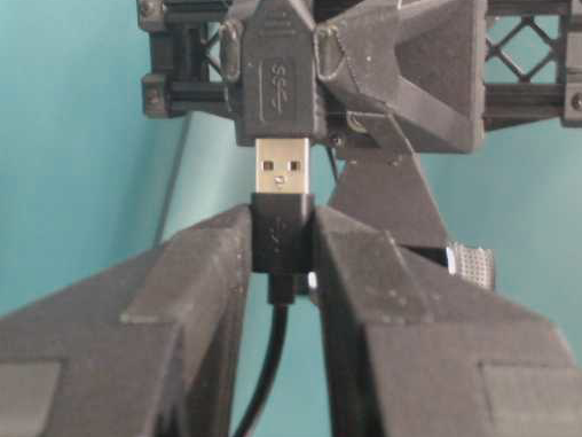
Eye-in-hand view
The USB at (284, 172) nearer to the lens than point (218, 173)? Yes.
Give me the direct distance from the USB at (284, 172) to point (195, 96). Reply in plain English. Around 7.8 cm.
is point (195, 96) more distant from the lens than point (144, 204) No.
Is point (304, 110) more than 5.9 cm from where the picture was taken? Yes.
